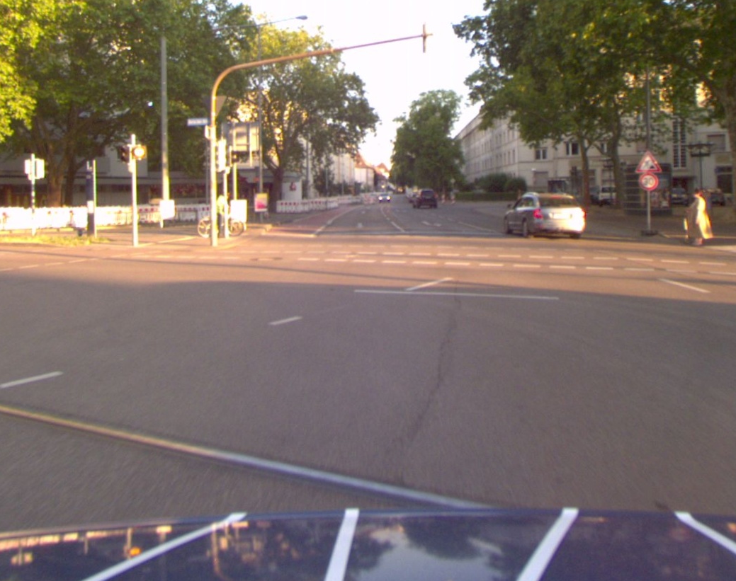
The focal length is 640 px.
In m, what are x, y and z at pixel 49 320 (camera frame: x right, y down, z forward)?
(-4.20, 0.37, 8.57)

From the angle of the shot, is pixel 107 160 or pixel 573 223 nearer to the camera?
pixel 573 223

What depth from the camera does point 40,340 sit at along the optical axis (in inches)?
295

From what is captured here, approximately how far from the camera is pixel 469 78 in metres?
41.0

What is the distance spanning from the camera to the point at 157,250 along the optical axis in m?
19.8

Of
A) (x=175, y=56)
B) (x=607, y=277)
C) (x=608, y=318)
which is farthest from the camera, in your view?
(x=175, y=56)

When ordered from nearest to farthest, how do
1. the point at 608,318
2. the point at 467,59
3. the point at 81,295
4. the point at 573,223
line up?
the point at 608,318, the point at 81,295, the point at 573,223, the point at 467,59

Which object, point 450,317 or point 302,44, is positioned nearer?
point 450,317

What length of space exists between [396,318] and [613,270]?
21.7ft

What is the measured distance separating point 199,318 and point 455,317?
3.37 m

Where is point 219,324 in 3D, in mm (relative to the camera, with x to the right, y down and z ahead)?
(-1873, 396, 8229)

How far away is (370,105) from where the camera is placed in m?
55.5

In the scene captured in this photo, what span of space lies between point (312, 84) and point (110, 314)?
46.8 meters

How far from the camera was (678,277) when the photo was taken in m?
12.3

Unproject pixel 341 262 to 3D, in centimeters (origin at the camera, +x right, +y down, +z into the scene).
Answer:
(-63, -69, 1502)

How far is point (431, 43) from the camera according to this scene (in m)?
16.5

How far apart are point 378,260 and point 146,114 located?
80.9 ft

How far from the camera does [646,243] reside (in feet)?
70.8

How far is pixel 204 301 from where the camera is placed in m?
9.97

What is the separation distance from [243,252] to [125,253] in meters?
3.53

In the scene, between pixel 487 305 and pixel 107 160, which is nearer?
pixel 487 305

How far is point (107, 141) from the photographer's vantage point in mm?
49351

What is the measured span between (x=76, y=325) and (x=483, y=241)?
1509cm
